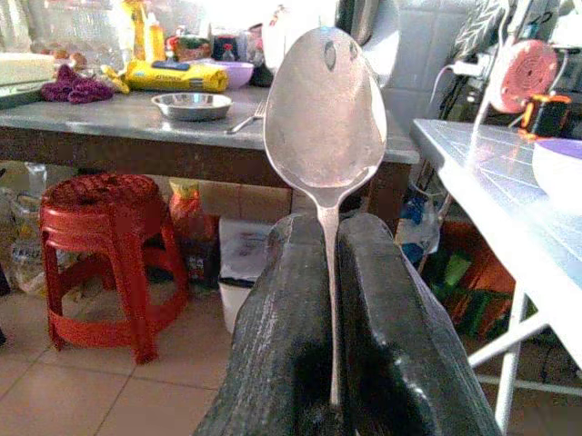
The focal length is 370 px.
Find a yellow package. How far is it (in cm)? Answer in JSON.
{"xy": [205, 77], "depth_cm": 94.7}
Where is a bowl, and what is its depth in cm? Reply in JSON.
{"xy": [556, 163], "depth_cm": 42.5}
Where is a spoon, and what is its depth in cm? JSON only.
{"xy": [326, 113], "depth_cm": 12.2}
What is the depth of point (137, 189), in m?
1.030
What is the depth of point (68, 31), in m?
1.232
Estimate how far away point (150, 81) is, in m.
0.949
